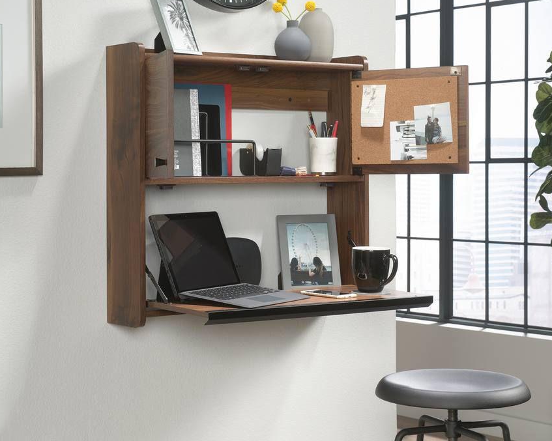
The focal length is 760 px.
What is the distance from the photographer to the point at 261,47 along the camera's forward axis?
2.57m

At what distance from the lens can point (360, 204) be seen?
2598 millimetres

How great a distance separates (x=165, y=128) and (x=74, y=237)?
1.50ft

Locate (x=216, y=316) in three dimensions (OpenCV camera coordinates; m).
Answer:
(-0.16, 0.26, 2.06)

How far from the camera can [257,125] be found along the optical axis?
101 inches

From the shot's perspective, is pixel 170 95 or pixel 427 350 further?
pixel 427 350

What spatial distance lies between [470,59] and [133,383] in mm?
2857

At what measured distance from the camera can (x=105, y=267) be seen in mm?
2316

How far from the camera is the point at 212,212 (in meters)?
2.46

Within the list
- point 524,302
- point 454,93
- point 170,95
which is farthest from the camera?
point 524,302

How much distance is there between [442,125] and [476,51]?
78.1 inches

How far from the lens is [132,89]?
220 cm

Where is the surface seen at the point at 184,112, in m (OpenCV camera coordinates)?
(-0.28, -0.33, 2.33)

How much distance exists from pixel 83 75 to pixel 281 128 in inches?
27.5

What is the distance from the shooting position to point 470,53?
432cm

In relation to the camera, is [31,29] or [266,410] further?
[266,410]

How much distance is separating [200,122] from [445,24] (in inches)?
97.0

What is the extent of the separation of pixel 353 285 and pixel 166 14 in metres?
1.09

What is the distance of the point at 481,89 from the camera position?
4.27 m

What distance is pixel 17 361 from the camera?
2.20 m

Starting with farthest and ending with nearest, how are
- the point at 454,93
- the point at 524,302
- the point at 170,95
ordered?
the point at 524,302
the point at 454,93
the point at 170,95

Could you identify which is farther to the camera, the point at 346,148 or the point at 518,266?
the point at 518,266

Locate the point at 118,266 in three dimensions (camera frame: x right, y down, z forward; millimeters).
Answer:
(-469, 136, 2268)
